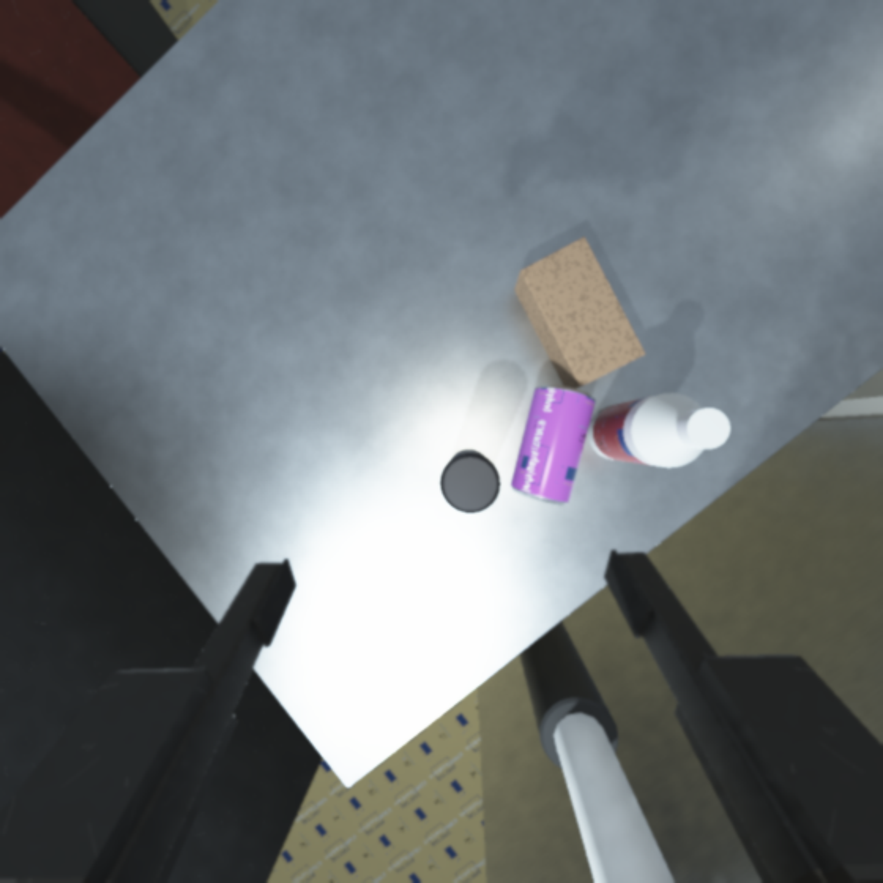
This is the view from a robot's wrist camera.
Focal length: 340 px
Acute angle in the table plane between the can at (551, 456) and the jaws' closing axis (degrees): 74°
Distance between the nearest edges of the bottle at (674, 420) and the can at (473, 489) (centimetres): 12.3 cm
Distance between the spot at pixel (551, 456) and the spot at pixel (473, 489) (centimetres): 10.9 cm
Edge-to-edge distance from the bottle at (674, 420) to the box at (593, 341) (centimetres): 3.6 cm
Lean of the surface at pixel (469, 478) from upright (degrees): 90°
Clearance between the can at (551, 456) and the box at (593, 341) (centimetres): 0.6 cm
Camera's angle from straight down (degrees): 4°
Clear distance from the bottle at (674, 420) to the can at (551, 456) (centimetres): 1.2 cm
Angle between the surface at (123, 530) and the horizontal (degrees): 90°
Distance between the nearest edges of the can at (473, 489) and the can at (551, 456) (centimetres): 2.2 cm
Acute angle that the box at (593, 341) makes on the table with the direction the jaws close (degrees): 65°
